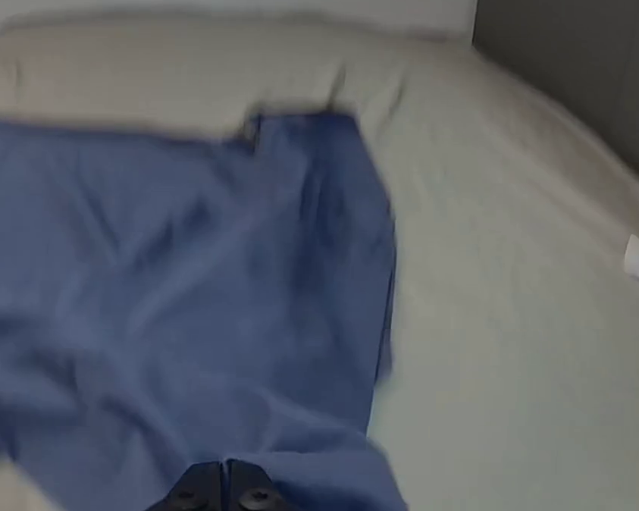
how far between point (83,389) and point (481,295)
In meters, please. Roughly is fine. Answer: I get 0.29m.
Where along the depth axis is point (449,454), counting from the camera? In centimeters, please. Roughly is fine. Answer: I'd estimate 22cm.
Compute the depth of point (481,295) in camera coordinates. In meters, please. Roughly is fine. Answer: Close to 0.33m.
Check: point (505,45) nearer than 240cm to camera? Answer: yes
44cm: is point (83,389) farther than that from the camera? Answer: no
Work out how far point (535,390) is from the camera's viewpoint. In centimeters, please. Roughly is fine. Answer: Looks like 26cm.
